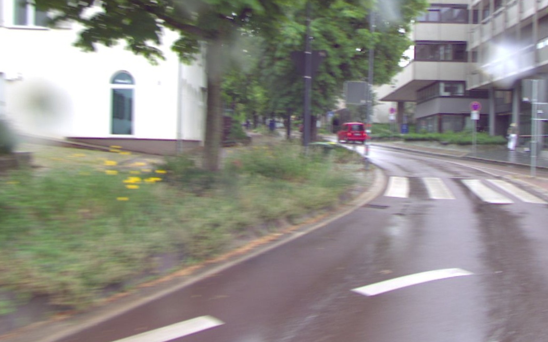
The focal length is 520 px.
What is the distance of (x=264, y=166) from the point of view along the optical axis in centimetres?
1016

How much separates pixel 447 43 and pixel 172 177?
5312 cm

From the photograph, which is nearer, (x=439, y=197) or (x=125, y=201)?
(x=125, y=201)

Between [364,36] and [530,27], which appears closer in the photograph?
[364,36]

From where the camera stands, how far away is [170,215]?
6.16 meters

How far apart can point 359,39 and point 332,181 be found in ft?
30.2

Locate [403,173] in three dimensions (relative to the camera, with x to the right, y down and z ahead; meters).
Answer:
(4.59, 0.08, 18.03)

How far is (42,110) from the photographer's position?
19.4m

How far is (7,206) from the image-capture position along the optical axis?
4899 millimetres

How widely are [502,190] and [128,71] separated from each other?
13.6 m

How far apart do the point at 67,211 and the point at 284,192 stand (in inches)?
161

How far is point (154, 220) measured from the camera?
6.08m

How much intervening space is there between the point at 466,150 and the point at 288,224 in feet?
94.4

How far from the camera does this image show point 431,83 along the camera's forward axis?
51.6 metres

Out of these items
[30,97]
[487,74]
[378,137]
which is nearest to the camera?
[30,97]

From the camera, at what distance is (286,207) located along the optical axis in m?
7.83

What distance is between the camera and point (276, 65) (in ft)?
59.6

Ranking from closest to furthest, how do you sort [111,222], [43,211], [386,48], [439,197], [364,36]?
1. [43,211]
2. [111,222]
3. [439,197]
4. [364,36]
5. [386,48]

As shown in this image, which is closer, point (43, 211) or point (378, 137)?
point (43, 211)

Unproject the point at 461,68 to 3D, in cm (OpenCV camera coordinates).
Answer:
(1771, -924, 4753)

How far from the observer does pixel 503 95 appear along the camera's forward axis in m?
47.4

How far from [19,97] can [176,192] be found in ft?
48.3

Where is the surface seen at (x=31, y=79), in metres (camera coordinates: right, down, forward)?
(-8.92, -3.27, 19.34)
